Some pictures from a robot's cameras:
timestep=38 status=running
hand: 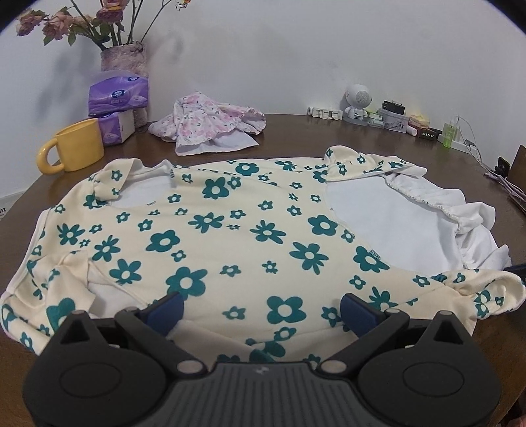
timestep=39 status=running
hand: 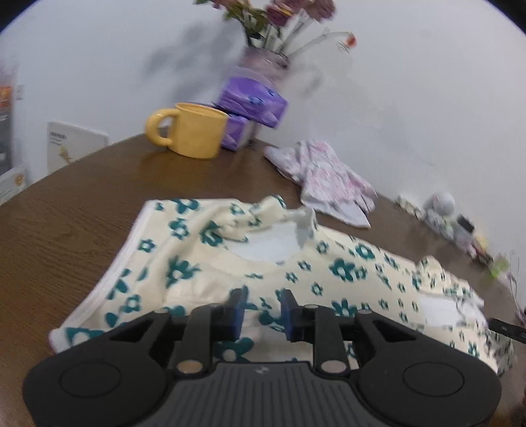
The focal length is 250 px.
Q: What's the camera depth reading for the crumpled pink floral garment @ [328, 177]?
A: Close to 0.422 m.
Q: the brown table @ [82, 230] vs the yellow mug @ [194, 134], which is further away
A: The yellow mug is more distant.
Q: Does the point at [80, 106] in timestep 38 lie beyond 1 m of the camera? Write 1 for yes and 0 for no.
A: 0
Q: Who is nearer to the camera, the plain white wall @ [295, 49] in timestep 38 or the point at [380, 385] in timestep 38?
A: Pretty sure it's the point at [380, 385] in timestep 38.
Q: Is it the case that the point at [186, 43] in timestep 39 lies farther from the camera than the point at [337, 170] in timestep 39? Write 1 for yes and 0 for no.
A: 1
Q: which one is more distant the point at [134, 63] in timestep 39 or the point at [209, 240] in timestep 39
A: The farther one is the point at [134, 63] in timestep 39.
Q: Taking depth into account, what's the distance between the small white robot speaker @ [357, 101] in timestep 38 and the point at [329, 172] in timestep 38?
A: ~0.509 m
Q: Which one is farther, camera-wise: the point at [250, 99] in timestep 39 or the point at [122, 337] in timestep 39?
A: The point at [250, 99] in timestep 39 lies farther out.
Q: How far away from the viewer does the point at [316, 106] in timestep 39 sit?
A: It's roughly 0.612 m from the lens.
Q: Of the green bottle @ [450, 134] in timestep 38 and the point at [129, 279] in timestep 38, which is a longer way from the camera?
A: The green bottle @ [450, 134] in timestep 38 sits farther back.
